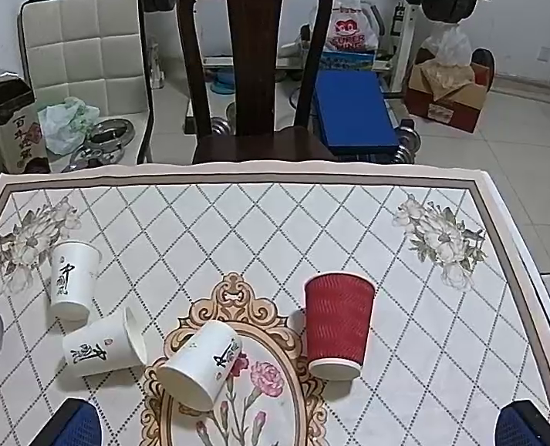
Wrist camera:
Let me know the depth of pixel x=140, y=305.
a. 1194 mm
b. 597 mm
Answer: b
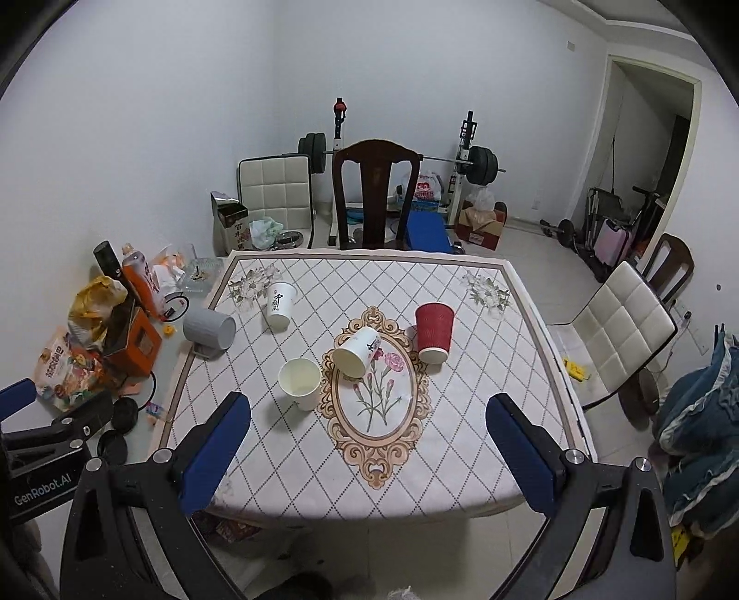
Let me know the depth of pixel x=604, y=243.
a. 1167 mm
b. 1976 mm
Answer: b
